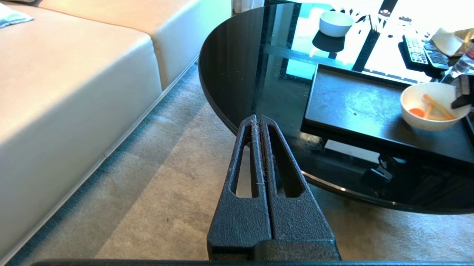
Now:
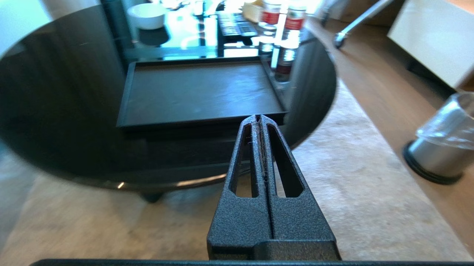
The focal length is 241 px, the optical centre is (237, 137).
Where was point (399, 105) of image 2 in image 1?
hidden
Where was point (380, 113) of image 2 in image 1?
hidden
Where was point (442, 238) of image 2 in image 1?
out of view
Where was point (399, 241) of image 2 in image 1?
out of view
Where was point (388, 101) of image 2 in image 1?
hidden
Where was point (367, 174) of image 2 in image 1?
hidden
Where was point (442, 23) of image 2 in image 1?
out of view
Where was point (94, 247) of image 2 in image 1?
out of view
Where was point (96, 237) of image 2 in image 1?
out of view
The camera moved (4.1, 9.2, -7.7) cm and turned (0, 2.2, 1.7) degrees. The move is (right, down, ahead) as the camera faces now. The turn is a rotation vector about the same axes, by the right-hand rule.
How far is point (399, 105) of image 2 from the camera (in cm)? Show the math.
Same point in image 1: hidden, so can't triangulate
Estimated depth ≈ 129.4 cm
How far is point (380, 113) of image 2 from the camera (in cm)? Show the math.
Same point in image 1: hidden, so can't triangulate
Estimated depth ≈ 124.7 cm
